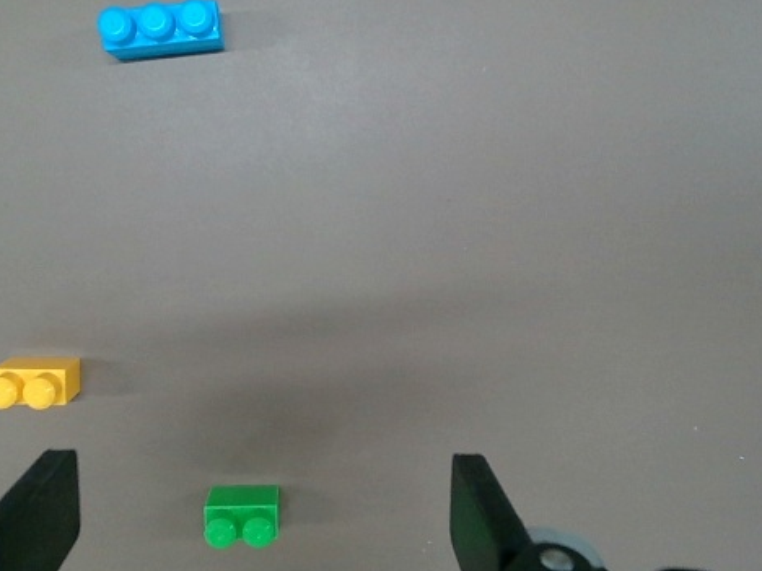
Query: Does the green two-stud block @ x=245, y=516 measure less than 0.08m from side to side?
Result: yes
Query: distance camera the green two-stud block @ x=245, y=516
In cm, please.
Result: around 53.1cm
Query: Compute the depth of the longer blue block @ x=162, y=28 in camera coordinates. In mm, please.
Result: around 492mm
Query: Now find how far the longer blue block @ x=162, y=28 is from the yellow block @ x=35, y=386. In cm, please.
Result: around 30.5cm
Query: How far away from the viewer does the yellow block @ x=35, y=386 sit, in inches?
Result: around 20.1in
